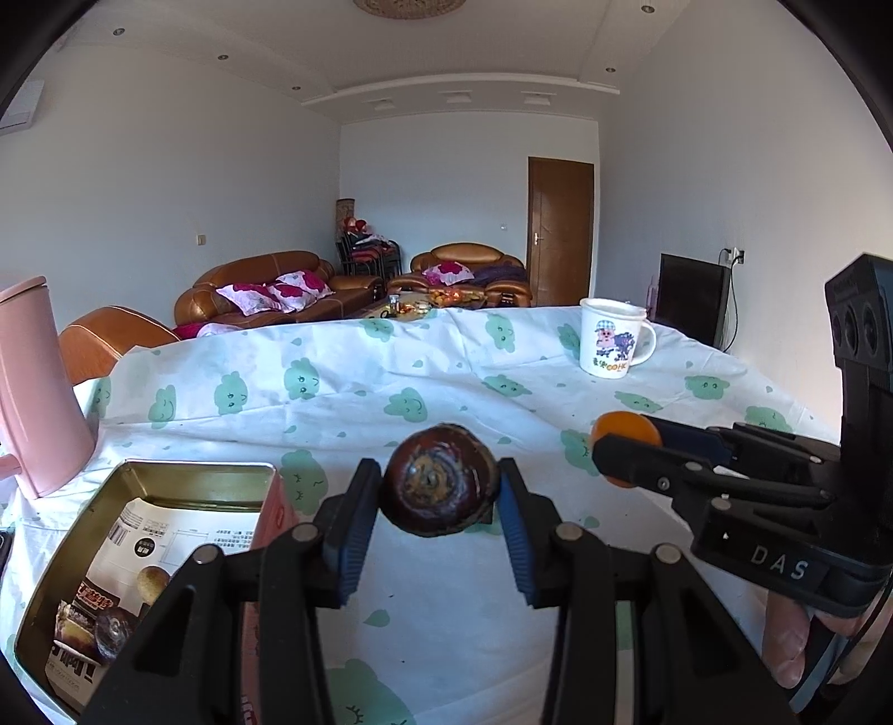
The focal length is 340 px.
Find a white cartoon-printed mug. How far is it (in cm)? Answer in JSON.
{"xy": [618, 338], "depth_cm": 40.3}
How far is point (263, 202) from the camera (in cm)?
282.4
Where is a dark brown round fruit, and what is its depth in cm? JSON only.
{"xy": [441, 477], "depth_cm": 10.5}
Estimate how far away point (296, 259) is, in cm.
314.8
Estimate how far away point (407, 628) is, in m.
0.141
